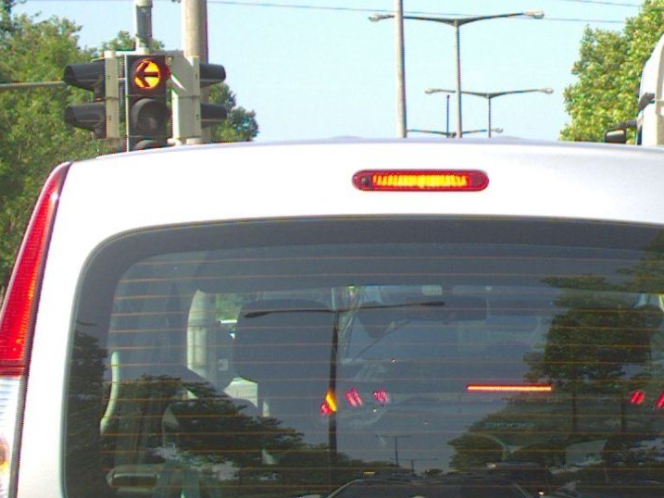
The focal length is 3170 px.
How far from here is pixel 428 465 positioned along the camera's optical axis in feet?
19.8

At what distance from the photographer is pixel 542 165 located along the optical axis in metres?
5.47

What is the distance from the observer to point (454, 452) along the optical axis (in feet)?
19.0

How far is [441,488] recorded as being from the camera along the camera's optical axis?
537 cm

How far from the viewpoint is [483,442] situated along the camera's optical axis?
5.31 metres

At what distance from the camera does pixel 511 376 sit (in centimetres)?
534

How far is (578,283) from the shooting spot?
544cm

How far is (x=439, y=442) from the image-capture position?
211 inches

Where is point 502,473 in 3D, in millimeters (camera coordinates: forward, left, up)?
(5762, -310, -406)

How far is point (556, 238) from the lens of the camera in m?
5.38

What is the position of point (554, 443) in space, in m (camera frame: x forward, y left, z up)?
(5.30, -0.37, -0.32)
